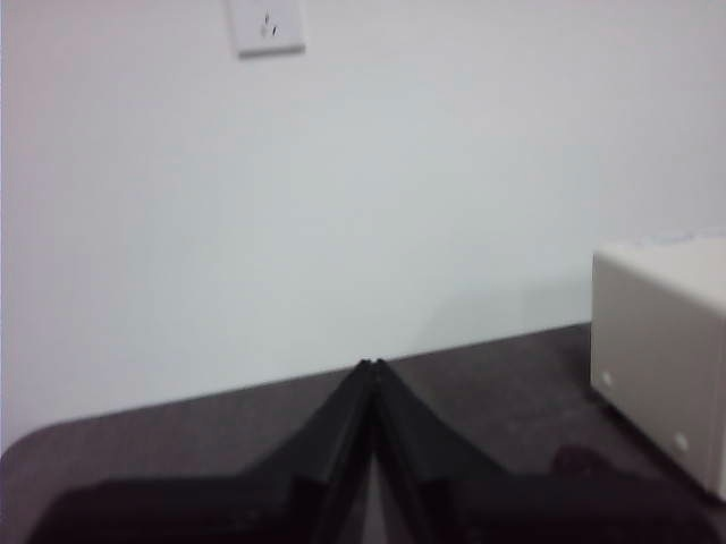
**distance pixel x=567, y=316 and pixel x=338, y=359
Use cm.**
39.1

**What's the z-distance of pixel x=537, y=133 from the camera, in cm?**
76.3

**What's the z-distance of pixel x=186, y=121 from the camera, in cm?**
67.1

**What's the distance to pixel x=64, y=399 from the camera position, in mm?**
740

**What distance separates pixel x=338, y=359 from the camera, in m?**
0.807

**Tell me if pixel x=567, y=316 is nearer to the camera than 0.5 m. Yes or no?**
No.

